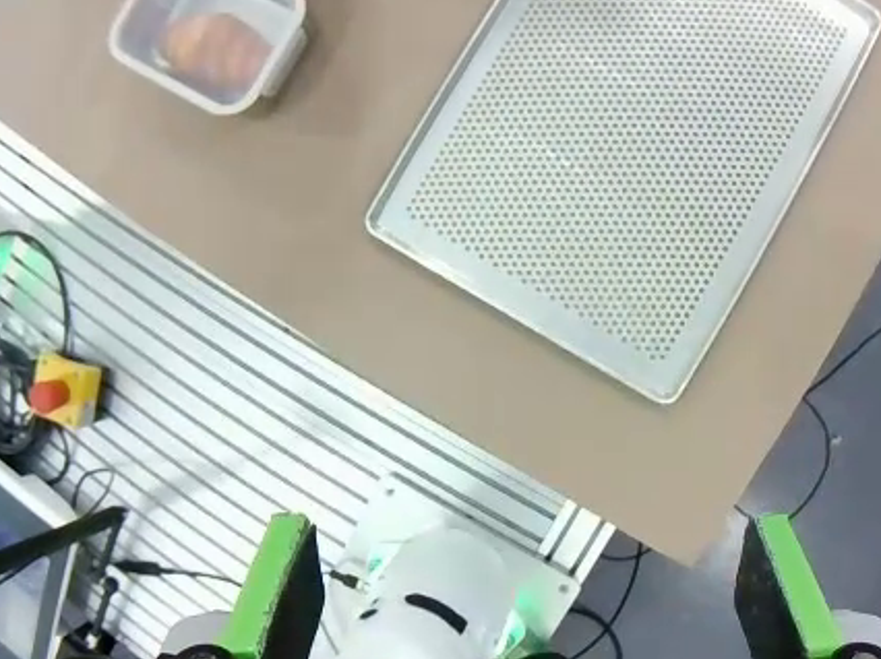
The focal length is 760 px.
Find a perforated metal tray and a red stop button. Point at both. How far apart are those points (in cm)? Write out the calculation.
Perforated metal tray: pixel (631, 118), depth ≈ 62.4 cm
Red stop button: pixel (48, 395), depth ≈ 72.9 cm
Gap in the image plane ≈ 68.0 cm
Depth gap = 72.9 - 62.4 = 10.5 cm
Total distance = √(gap in the image plane² + depth gap²) = √(68.0² + 10.5²) = 68.8 cm
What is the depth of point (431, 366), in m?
0.643
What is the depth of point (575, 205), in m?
0.629
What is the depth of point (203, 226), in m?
0.660
